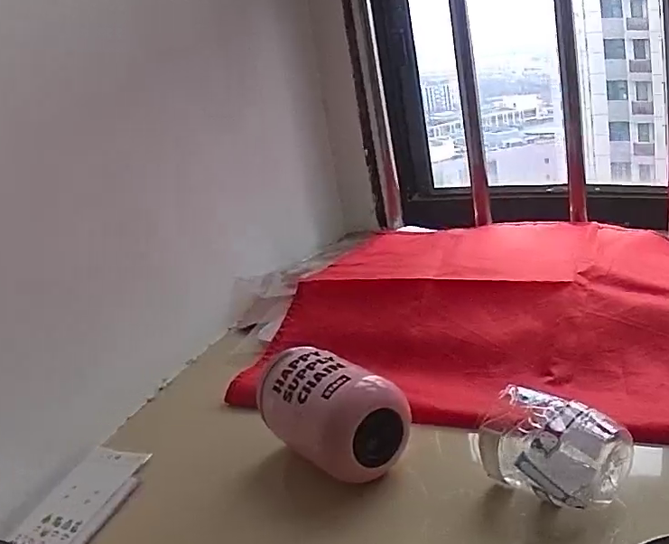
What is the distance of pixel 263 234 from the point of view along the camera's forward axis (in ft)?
3.00

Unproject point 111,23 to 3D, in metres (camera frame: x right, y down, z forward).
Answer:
(-0.246, -0.269, 0.659)

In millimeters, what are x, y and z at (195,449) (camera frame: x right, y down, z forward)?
(-131, 155, 591)

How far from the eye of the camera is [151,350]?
0.72m

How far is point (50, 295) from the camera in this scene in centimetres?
60.2

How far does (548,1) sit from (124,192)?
0.56m

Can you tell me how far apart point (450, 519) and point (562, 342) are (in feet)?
0.74

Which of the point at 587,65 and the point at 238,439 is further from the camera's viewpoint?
the point at 587,65

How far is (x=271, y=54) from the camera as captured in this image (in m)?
0.92

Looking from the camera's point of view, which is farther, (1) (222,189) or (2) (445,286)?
(1) (222,189)

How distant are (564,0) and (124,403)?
0.68 metres

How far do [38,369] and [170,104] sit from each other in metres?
0.33

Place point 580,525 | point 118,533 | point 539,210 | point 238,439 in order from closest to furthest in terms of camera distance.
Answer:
point 580,525
point 118,533
point 238,439
point 539,210

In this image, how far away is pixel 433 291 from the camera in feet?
2.27

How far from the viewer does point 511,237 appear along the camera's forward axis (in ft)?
2.64

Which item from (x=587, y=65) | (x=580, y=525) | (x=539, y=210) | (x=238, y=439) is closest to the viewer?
(x=580, y=525)

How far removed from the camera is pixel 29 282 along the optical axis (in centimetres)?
58.0

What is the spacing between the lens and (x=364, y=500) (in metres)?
0.47

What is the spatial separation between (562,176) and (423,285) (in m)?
0.31

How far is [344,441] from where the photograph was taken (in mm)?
458

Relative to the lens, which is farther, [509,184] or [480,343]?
[509,184]

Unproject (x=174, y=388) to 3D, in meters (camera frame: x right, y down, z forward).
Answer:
(-0.179, 0.120, 0.722)

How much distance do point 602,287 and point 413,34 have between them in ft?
1.75
